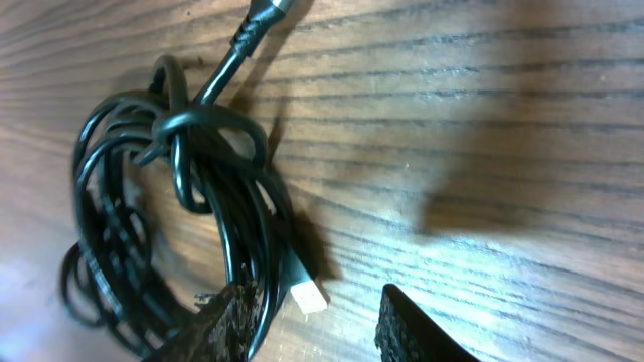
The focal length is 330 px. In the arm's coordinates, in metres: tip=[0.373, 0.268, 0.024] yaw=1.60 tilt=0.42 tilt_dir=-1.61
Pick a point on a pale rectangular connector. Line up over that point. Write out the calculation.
Pale rectangular connector: pixel (309, 296)
Where the gripper would land: (353, 244)
Error right in the image ≈ -0.018 m
Error up in the image ≈ -0.031 m
Image right, in the arm's axes = (cos(yaw), sin(yaw)) = (cos(1.60), sin(1.60)) = (-0.029, 1.000)
Image up, in the arm's axes = (-sin(yaw), cos(yaw)) = (-1.000, -0.029)
Move = error right × image right + error up × image up = -0.018 × (-0.029, 1.000) + (-0.031) × (-1.000, -0.029) = (0.032, -0.017) m
Goal = tip + move = (0.373, 0.268) + (0.032, -0.017) = (0.405, 0.251) m
Distance to move = √(0.032² + (-0.017)²) = 0.036 m
Lined up to begin with (within 0.02 m)? 0.036 ≥ 0.02, so no
